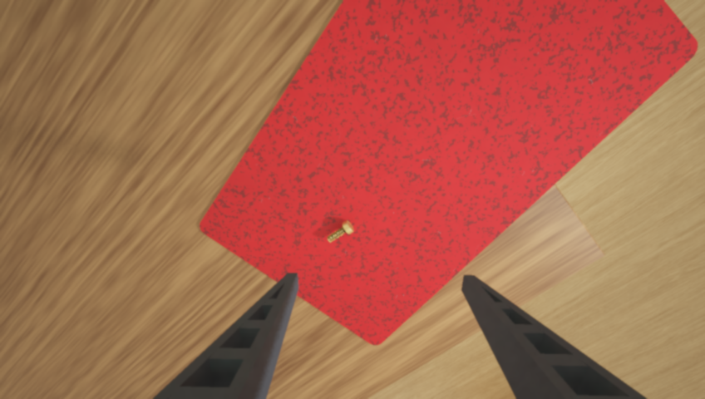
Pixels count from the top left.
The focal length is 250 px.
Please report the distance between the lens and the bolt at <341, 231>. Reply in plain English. The distance from the camera to the bolt at <341, 231> comes out to 208 millimeters.
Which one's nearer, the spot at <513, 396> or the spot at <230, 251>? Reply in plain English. In the comparison between the spot at <513, 396> and the spot at <230, 251>, the closer to the camera is the spot at <230, 251>.
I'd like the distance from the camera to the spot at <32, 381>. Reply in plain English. The image puts the spot at <32, 381> at a depth of 291 millimeters.
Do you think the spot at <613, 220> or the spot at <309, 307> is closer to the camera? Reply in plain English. In the comparison between the spot at <613, 220> and the spot at <309, 307>, the closer to the camera is the spot at <309, 307>.
